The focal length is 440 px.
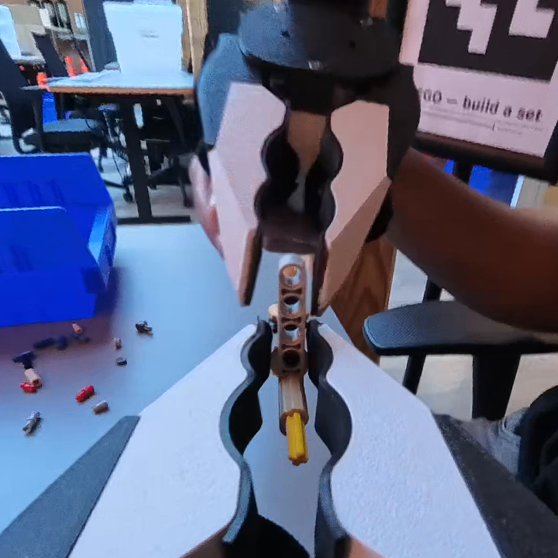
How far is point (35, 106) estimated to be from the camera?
2.91m

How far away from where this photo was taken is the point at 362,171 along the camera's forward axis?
0.19m

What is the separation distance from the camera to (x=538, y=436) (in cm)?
37.0

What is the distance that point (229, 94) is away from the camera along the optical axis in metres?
0.21

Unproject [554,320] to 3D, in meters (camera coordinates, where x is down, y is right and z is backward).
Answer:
(0.043, 0.251, -0.395)

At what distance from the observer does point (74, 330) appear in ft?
1.29

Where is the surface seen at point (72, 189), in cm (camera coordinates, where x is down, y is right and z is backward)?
(-8.9, -23.3, -55.3)

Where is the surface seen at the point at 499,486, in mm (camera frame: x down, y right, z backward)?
(37, 40, -71)

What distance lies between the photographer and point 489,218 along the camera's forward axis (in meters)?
0.37

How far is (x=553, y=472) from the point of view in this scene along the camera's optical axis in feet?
0.98

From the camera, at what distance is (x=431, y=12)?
1.856ft

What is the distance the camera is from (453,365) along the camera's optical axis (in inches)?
62.73
